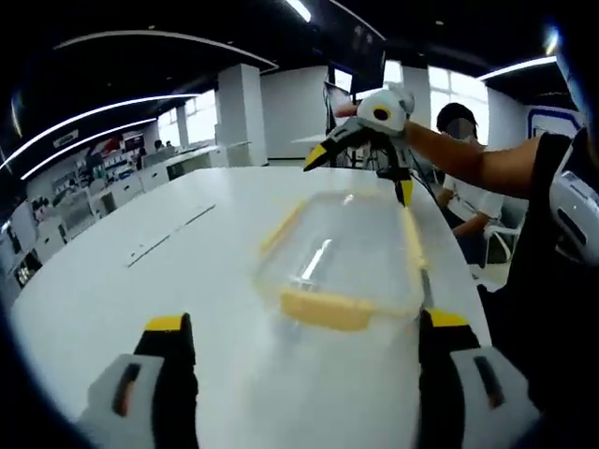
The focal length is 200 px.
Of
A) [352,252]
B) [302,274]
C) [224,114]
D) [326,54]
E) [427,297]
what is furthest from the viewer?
[224,114]

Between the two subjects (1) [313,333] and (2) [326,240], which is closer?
(1) [313,333]

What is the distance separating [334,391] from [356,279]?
0.15 meters

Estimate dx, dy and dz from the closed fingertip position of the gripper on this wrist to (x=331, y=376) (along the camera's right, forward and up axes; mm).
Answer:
(26, 8, -82)

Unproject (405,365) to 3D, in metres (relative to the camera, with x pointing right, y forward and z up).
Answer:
(0.093, 0.128, -0.130)

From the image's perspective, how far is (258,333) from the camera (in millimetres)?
177

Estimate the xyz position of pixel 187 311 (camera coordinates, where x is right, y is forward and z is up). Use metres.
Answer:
(-0.145, 0.195, -0.109)

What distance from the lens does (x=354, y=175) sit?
0.68 meters

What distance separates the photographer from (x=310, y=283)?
0.783 ft

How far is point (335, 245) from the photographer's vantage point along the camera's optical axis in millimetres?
310

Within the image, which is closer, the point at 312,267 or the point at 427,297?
the point at 427,297

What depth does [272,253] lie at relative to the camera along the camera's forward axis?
0.19 m

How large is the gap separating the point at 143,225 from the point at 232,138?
4.13m

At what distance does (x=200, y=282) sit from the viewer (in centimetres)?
24.5

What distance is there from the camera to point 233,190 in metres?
0.60

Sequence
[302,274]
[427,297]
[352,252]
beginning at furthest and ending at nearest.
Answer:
[352,252], [302,274], [427,297]

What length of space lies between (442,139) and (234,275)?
0.44 metres

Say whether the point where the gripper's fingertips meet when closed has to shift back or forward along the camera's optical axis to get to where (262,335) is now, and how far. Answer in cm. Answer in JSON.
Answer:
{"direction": "forward", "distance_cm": 5.0}

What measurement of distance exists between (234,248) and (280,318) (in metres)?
0.16

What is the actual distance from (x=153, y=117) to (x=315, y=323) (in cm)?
766.6

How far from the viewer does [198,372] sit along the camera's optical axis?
128mm

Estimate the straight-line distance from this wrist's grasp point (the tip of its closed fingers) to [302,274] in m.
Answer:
0.13

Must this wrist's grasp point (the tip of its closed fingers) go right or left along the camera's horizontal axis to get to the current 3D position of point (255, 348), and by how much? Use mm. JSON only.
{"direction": "left", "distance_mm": 45}

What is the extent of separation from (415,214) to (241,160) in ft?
14.07

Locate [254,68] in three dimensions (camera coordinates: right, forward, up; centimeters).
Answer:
(-116.3, 341.2, 357.6)

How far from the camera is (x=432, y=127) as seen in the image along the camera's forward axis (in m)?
3.47

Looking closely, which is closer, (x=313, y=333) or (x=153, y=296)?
(x=313, y=333)
